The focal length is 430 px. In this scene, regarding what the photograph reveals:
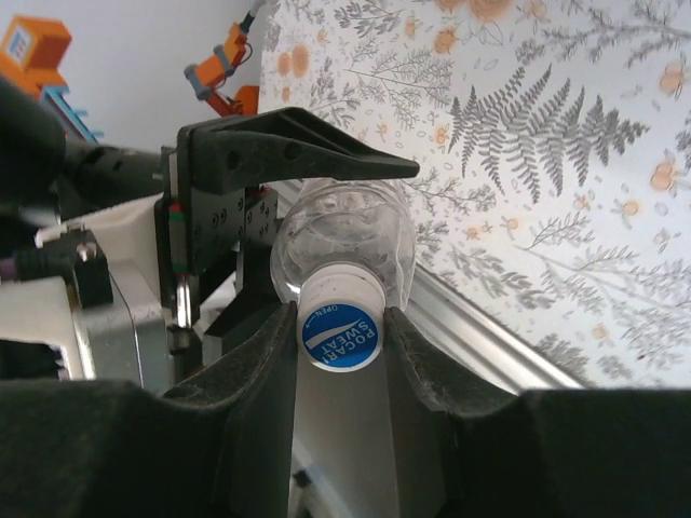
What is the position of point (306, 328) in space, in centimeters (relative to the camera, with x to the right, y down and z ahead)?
(-1.3, 2.3, 13.8)

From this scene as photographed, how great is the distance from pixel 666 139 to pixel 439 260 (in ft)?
0.696

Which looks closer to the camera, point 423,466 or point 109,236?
point 423,466

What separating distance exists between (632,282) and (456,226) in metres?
0.154

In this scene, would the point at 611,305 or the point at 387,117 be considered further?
the point at 387,117

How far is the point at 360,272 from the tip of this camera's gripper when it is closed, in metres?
0.016

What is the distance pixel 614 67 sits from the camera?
27.8 centimetres

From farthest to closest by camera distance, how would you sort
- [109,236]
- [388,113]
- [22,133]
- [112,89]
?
[112,89] → [388,113] → [22,133] → [109,236]

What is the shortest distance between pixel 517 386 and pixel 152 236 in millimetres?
345

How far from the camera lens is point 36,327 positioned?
0.117 meters

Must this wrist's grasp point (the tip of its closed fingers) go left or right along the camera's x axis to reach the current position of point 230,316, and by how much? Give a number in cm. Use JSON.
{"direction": "left", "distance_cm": 5.4}

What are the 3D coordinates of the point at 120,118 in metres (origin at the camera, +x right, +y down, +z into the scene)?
(-0.326, -0.200, 0.605)

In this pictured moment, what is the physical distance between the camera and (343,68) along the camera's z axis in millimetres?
486

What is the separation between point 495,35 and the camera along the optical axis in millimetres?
338

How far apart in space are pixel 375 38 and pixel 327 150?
1.002 ft

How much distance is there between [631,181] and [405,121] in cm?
21.5

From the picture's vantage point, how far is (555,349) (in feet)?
1.149

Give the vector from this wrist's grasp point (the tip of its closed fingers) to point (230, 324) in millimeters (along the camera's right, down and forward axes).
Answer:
(-52, 12, 47)

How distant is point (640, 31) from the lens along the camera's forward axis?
0.264m

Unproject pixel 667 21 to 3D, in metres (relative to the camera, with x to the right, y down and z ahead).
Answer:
(0.192, -0.142, 0.253)

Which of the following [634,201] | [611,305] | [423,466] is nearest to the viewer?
[423,466]

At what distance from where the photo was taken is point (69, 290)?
0.390ft

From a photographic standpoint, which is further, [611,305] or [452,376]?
[611,305]

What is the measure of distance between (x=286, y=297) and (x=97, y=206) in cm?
10.1

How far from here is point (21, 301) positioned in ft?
0.368

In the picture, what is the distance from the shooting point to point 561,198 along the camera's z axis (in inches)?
12.67

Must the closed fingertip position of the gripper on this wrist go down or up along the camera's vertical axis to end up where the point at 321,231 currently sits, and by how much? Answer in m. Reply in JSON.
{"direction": "up", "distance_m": 0.030}
